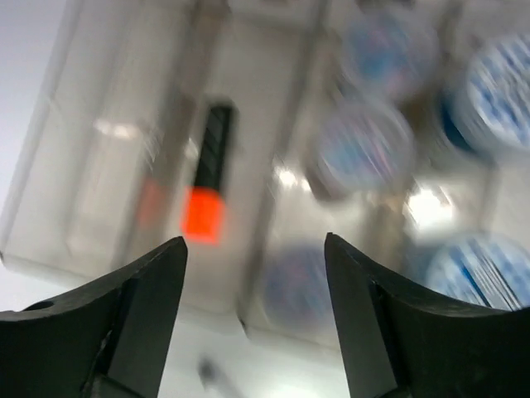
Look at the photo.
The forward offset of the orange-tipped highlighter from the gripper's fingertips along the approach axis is 2.6 inches.
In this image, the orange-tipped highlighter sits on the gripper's left.
